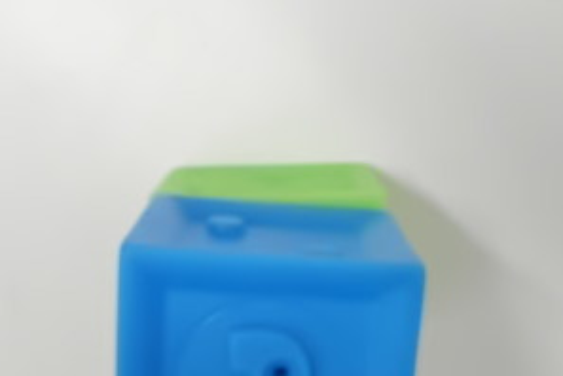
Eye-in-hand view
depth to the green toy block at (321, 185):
236 millimeters.
